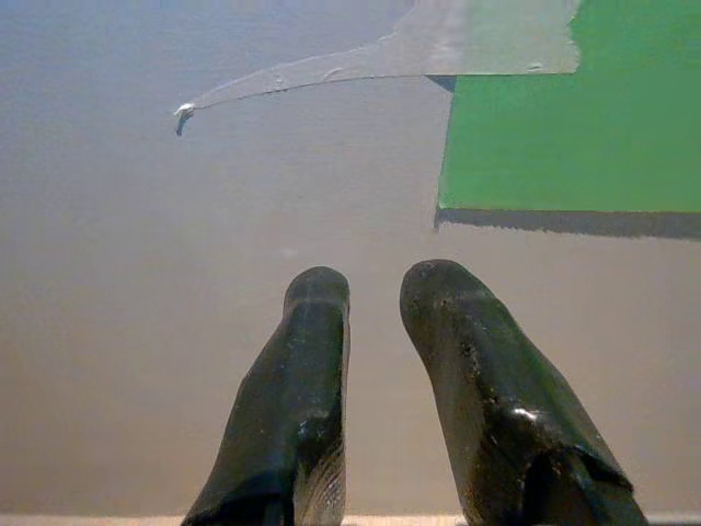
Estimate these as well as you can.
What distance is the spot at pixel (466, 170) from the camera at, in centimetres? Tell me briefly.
Roughly 31.8 cm.

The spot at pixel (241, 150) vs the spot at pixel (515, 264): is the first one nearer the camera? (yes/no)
yes

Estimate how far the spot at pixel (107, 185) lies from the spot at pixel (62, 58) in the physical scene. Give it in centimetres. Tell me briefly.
~8.4 cm

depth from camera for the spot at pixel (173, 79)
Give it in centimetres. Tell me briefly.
Looks like 27.5 cm.

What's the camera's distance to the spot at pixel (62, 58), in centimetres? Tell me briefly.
26.6 cm, roughly.

